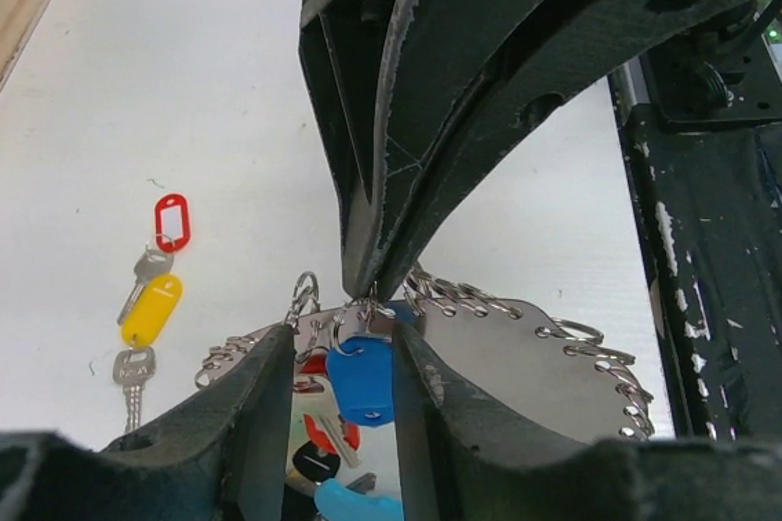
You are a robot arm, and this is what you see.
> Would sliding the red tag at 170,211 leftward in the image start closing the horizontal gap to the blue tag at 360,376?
no
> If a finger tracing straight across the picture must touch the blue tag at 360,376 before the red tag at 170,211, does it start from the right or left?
right
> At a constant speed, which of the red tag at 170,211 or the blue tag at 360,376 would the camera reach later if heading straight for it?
the red tag
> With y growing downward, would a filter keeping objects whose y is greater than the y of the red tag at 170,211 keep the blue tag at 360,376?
yes
